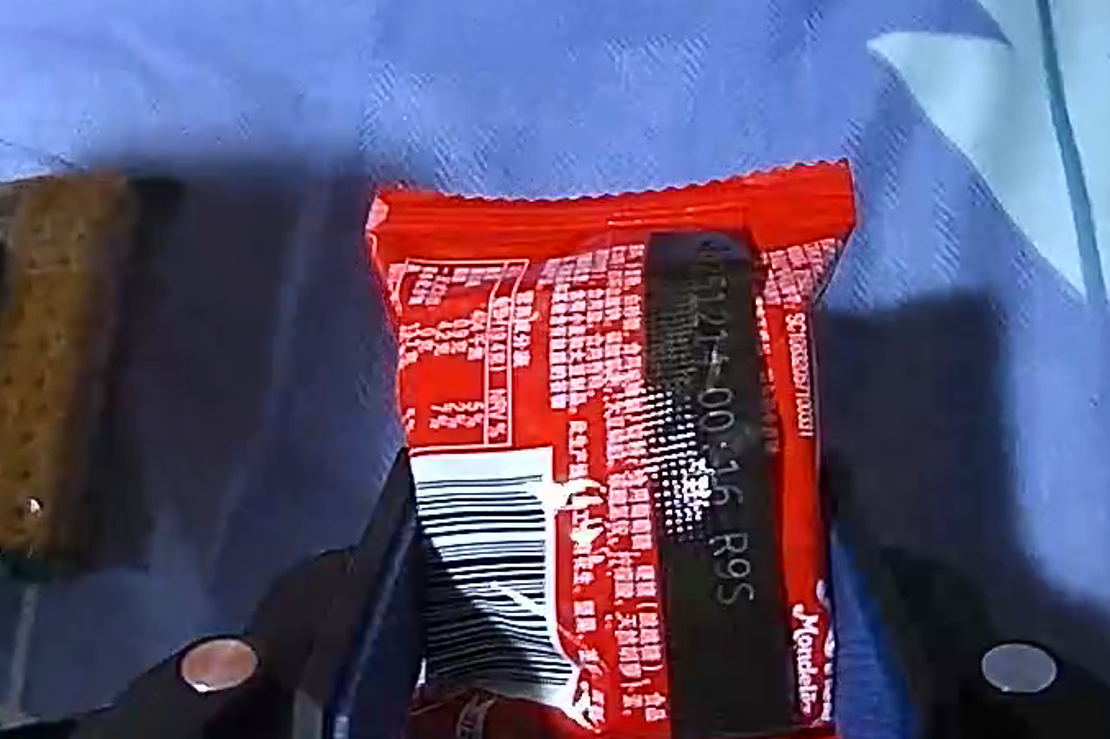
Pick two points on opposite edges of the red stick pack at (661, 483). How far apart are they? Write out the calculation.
True span ≈ 4.3 cm
Opposite edges: (416, 498), (817, 474)
Span in the image = √((817 - 416)² + (498 - 474)²) = 402 px
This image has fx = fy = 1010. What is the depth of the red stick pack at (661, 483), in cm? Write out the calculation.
Distance from the camera = focal length · true span / span in the image = 1010 · 4.3 / 402 = 10.8 cm
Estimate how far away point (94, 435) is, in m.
0.191
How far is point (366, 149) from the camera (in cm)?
22.5
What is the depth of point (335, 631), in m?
0.078
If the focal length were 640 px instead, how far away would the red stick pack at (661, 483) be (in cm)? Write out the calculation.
Distance from the camera = focal length · true span / span in the image = 640 · 4.3 / 402 = 6.8 cm
